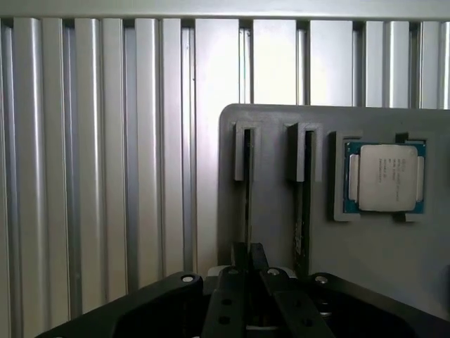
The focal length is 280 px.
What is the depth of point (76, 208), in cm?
18.8
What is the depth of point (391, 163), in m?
0.171
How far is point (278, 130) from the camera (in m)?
0.183
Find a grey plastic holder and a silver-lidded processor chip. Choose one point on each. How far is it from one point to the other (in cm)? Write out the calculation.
Grey plastic holder: pixel (396, 257), depth ≈ 18.7 cm
Silver-lidded processor chip: pixel (388, 165), depth ≈ 17.1 cm
Gap in the image plane ≈ 6.4 cm
Depth gap = 18.7 - 17.1 = 1.6 cm
Distance = √(gap in the image plane² + depth gap²) = √(6.4² + 1.6²) = 6.6 cm
